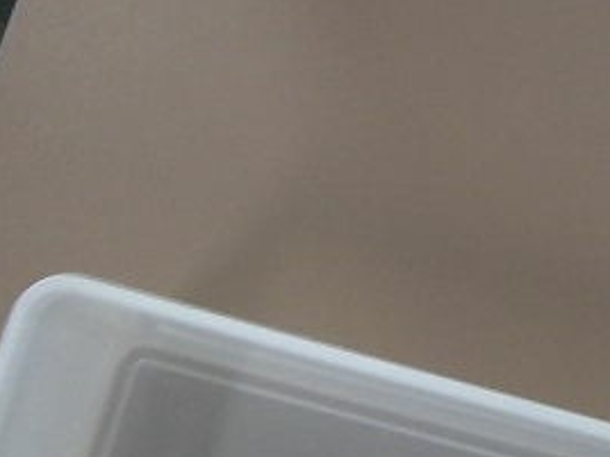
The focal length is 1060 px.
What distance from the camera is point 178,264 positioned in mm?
417

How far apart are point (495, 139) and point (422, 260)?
2.26 inches

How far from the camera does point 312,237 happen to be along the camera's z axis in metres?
0.416

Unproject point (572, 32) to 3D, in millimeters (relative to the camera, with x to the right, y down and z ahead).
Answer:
(110, -81, 427)

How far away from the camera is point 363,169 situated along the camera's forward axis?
1.380ft

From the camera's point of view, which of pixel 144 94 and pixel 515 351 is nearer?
pixel 515 351

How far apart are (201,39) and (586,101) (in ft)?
0.515

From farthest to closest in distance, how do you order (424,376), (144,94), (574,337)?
(144,94) > (574,337) > (424,376)

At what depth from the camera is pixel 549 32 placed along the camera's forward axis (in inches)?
16.82

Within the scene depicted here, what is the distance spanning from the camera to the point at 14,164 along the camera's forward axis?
16.84 inches

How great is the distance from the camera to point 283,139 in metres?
0.424

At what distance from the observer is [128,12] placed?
1.431 ft

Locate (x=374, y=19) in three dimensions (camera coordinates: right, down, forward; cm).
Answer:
(2.8, -8.5, 43.2)

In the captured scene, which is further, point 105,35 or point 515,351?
point 105,35

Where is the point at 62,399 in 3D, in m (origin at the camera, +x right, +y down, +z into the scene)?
(-0.080, 0.057, 0.363)

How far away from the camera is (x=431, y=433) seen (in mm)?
398

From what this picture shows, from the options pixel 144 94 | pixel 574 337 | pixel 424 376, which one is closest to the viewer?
pixel 424 376

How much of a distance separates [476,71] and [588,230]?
79mm

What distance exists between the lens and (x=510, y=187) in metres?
0.416

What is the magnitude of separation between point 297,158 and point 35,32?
115 mm

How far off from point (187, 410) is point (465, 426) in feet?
0.343

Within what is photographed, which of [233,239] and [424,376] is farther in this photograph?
[233,239]

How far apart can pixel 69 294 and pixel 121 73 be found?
143 mm
